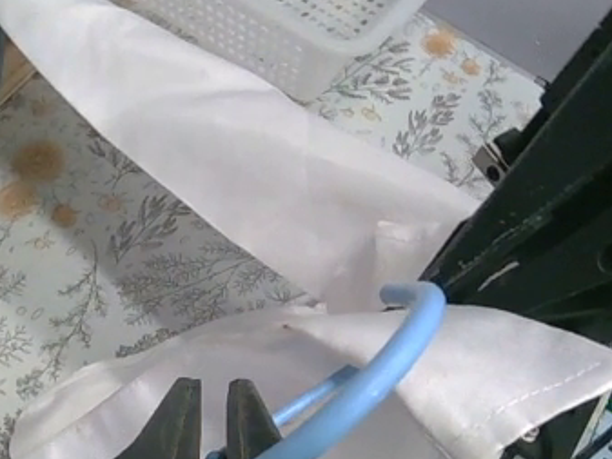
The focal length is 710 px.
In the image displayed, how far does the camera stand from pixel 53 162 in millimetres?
544

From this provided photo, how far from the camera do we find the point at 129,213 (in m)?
0.536

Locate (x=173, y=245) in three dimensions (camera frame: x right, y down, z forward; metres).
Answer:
(-0.101, 0.013, 0.529)

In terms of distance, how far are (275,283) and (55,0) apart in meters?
0.244

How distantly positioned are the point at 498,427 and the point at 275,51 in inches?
17.93

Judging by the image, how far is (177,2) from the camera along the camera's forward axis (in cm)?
60.5

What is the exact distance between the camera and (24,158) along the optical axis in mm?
539

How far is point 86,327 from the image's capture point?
1.568 ft

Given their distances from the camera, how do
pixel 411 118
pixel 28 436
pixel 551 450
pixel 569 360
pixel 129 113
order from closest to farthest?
pixel 569 360 < pixel 129 113 < pixel 28 436 < pixel 551 450 < pixel 411 118

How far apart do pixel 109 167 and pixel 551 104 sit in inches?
15.92

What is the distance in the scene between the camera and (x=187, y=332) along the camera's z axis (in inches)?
19.29

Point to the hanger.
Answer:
(349, 385)

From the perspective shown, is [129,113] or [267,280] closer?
[129,113]

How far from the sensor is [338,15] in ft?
2.310

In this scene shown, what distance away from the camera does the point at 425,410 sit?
16.4 centimetres

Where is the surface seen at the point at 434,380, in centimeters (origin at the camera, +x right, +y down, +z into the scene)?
(3.0, 3.5, 16.6)

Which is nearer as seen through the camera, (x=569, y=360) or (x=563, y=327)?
(x=569, y=360)

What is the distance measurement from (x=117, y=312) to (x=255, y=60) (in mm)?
249
